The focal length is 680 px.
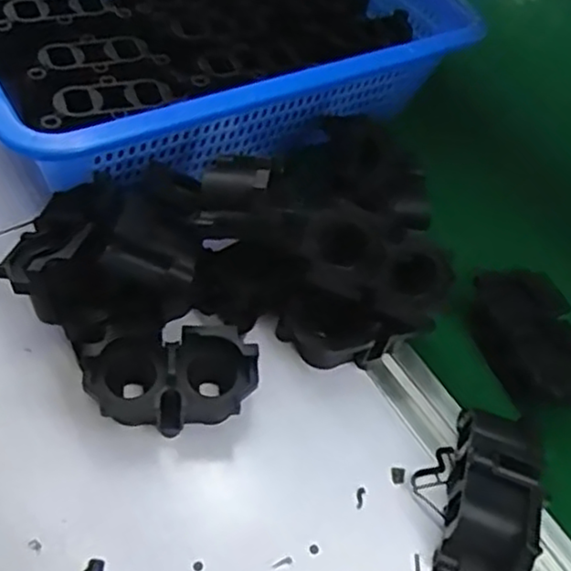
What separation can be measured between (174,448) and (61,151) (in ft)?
0.616

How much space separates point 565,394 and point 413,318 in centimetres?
10.9

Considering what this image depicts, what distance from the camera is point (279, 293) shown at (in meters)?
0.427

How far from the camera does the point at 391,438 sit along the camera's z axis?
435 millimetres

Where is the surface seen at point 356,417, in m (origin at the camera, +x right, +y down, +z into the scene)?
(0.044, 0.082, 0.442)

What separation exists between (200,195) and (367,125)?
0.447 ft

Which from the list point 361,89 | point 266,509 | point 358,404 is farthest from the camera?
point 361,89

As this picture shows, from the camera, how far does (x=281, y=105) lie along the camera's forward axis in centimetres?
47.2

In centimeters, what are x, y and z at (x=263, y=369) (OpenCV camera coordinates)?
(-1.5, 5.3, 45.0)

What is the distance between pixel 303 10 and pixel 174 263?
27.8cm

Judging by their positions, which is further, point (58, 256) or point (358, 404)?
point (358, 404)

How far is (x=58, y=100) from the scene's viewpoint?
430 millimetres

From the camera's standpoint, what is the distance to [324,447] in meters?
0.427

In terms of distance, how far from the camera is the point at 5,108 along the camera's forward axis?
0.376 meters

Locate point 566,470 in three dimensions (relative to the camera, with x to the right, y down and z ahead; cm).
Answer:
(31.9, 20.6, 81.3)

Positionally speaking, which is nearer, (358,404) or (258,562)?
(258,562)

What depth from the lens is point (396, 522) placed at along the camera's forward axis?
0.407m

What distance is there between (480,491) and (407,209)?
0.213m

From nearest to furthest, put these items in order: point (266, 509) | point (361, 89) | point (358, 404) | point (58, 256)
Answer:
point (58, 256) < point (266, 509) < point (358, 404) < point (361, 89)

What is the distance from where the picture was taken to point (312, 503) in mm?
407

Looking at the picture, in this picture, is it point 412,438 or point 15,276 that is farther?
point 412,438

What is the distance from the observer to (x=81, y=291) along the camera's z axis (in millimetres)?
382

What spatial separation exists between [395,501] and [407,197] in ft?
0.713
